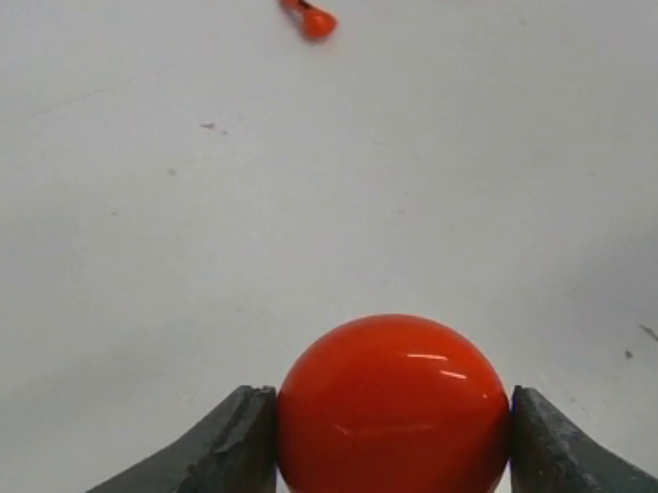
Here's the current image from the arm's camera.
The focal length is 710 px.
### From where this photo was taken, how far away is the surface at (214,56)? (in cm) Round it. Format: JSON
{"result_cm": 33}

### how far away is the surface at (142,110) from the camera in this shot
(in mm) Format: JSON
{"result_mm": 317}

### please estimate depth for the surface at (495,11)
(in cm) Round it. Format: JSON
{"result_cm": 37}

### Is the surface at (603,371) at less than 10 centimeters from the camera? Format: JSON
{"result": false}

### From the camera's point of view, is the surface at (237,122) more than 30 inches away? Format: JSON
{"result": false}

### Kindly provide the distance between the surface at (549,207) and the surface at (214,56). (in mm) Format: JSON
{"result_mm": 167}

